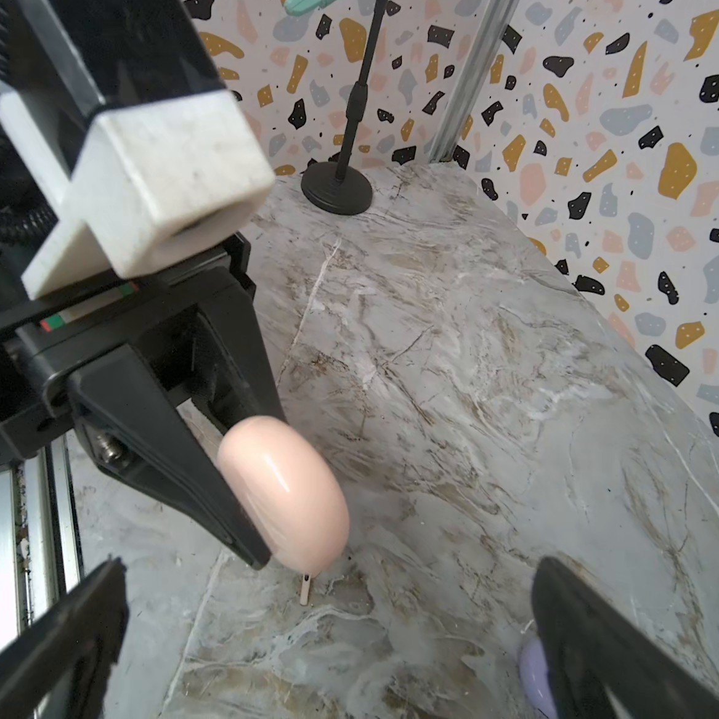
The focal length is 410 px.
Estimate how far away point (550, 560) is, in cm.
9.0
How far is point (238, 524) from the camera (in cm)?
12.6
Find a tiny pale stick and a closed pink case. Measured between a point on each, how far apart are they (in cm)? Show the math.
Tiny pale stick: at (307, 588), depth ≈ 32.1 cm
Closed pink case: at (285, 492), depth ≈ 12.0 cm
Difference across the image ≈ 13.6 cm
Depth difference = 32.1 − 12.0 = 20.1 cm
Straight-line distance = √(difference across the image² + depth difference²) = √(13.6² + 20.1²) = 24.3 cm
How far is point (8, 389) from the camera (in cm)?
12.6
